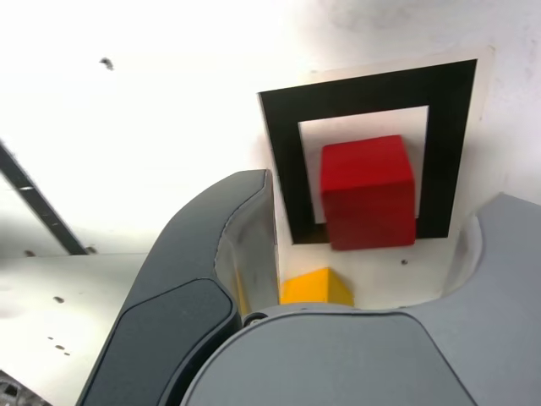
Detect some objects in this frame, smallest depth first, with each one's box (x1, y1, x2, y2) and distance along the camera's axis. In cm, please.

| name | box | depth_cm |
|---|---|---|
| red cube | [320, 135, 415, 250] | 14.3 |
| yellow block | [281, 268, 354, 306] | 22.5 |

